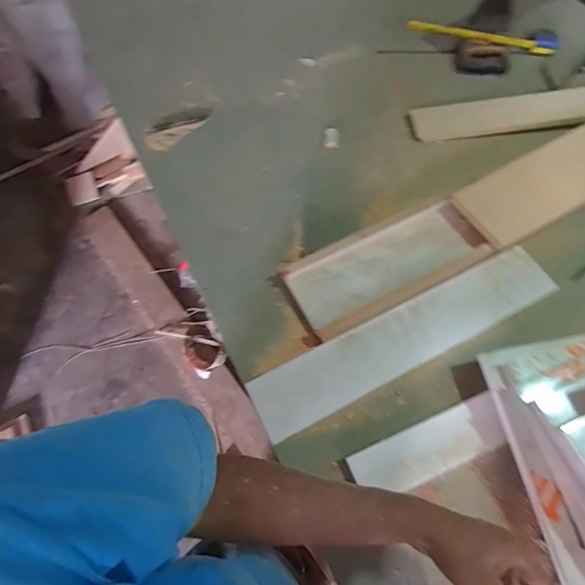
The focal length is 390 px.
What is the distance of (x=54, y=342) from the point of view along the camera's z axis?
1.70 metres

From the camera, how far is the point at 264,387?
61.4 cm

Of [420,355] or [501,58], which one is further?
[501,58]

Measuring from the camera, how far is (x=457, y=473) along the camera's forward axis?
576mm

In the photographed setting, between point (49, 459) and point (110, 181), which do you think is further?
point (110, 181)

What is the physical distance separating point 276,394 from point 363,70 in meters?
0.81

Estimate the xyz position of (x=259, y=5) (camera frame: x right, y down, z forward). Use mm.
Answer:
(-109, -952, 1304)

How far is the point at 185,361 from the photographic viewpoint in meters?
1.51

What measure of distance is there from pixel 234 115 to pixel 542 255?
0.73 meters

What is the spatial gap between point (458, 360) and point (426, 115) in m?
0.58

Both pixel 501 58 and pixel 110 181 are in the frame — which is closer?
pixel 501 58

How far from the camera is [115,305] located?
1.64 m

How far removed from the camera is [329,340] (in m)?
0.66

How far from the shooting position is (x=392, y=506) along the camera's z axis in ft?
1.26

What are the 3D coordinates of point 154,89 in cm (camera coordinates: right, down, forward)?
(-44.5, -65.5, 126.8)

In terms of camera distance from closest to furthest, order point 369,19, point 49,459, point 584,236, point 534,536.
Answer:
point 49,459
point 534,536
point 584,236
point 369,19

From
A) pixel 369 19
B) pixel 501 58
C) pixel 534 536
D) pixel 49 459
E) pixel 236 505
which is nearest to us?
pixel 49 459

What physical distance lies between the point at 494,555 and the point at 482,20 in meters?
1.32

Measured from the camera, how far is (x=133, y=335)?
1.63 meters

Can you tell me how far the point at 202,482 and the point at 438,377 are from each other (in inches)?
17.45

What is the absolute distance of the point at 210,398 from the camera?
1.47 m

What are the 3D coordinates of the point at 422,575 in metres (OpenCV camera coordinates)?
(0.174, 0.379, 0.527)

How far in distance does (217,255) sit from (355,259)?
26.6cm
